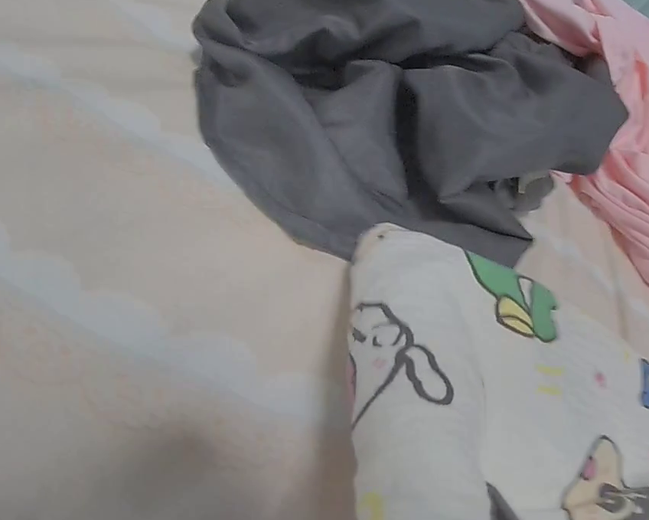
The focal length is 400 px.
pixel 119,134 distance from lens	6.1 inches.
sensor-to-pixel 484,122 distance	6.2 inches.
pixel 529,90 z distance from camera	6.7 inches.
